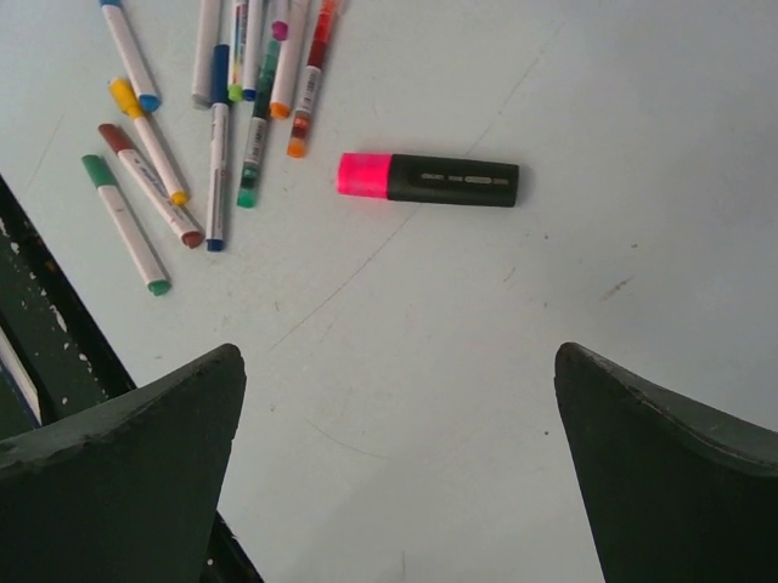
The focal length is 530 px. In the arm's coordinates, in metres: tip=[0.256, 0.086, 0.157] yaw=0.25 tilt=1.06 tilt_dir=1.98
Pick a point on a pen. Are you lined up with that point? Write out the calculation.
Pen: at (317, 43)
Spot straight below the gripper: (476, 362)
Error right in the picture ≈ -0.093 m
Error up in the picture ≈ 0.203 m
Picture right, in the arm's axes = (cos(yaw), sin(yaw)) = (cos(0.25), sin(0.25)) = (0.969, 0.247)
Picture up, in the arm's axes = (-sin(yaw), cos(yaw)) = (-0.247, 0.969)
Move = error right * picture right + error up * picture up = -0.093 * (0.969, 0.247) + 0.203 * (-0.247, 0.969) = (-0.140, 0.174) m
Target = tip + move = (0.256, 0.086) + (-0.140, 0.174) = (0.116, 0.260) m
Distance to move = sqrt((-0.140)^2 + 0.174^2) = 0.223 m
Lined up (within 0.02 m)? 0.223 >= 0.02, so no
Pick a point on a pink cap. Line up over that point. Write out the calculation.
Pink cap: at (364, 167)
Spot straight below the gripper: (476, 362)
Error right in the picture ≈ -0.059 m
Error up in the picture ≈ 0.113 m
Picture right, in the arm's axes = (cos(yaw), sin(yaw)) = (cos(0.25), sin(0.25)) = (0.969, 0.247)
Picture up, in the arm's axes = (-sin(yaw), cos(yaw)) = (-0.247, 0.969)
Move = error right * picture right + error up * picture up = -0.059 * (0.969, 0.247) + 0.113 * (-0.247, 0.969) = (-0.085, 0.095) m
Target = tip + move = (0.256, 0.086) + (-0.085, 0.095) = (0.171, 0.181) m
Distance to move = sqrt((-0.085)^2 + 0.095^2) = 0.127 m
Already lined up (within 0.02 m)? 0.127 >= 0.02, so no
